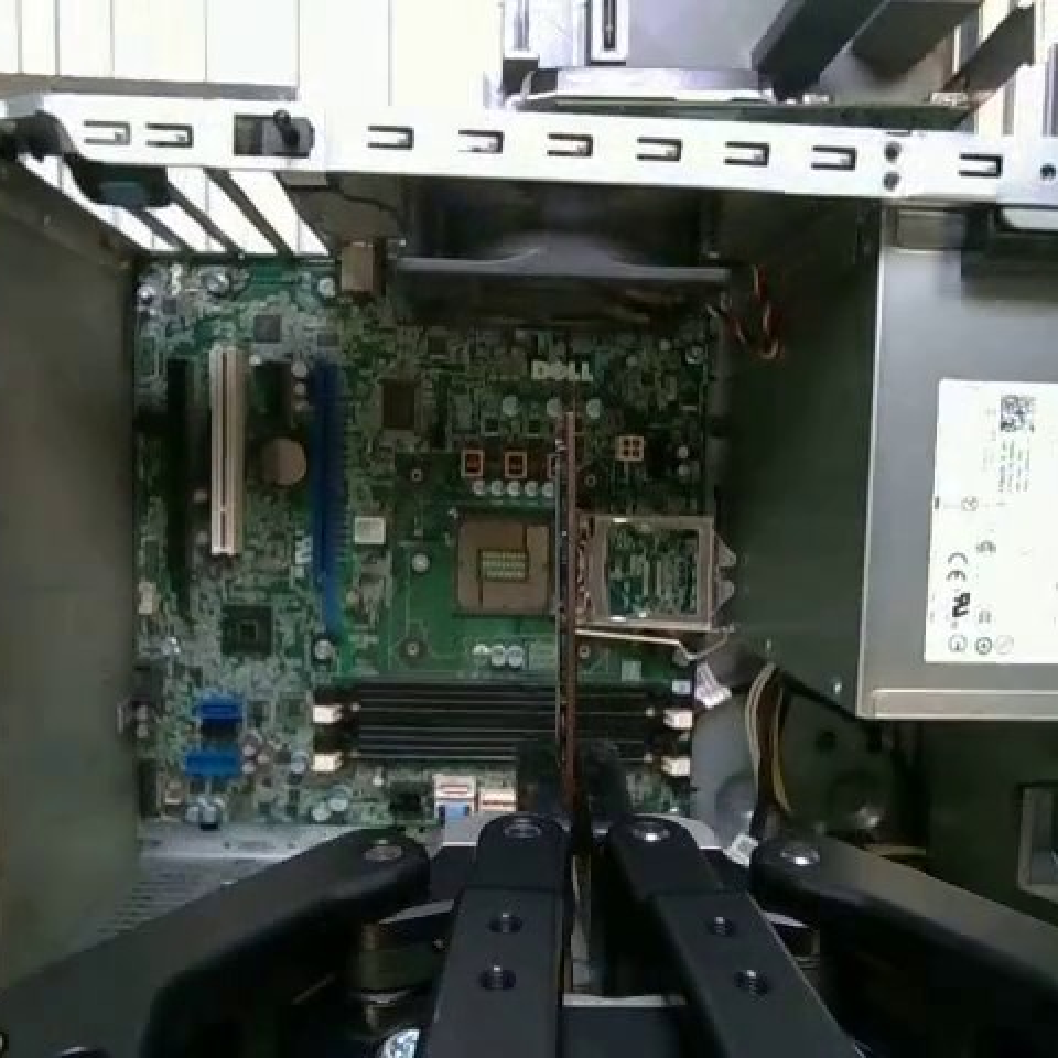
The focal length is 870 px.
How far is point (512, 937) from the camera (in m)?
0.089
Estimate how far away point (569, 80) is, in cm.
30.5
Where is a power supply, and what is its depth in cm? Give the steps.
Position in the image: (999, 519)
Edges: (936, 717), (955, 217)
Apparent span = sqrt((955 - 936)**2 + (717 - 217)**2) = 500 px
Physical span ~ 13.6 cm
Depth = focal length * physical span / apparent span = 870 * 13.6 / 500 = 23.7 cm
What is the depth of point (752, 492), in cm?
34.0
